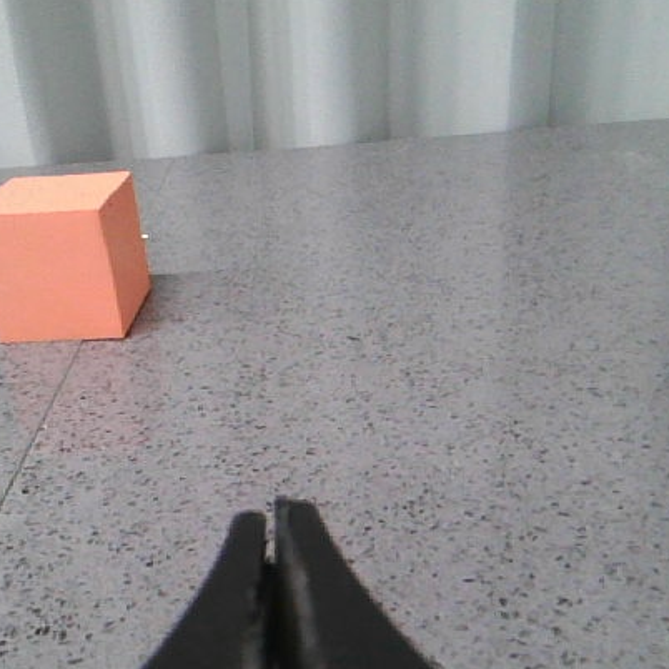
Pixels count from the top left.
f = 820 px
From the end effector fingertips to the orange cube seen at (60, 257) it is 27.3 cm.
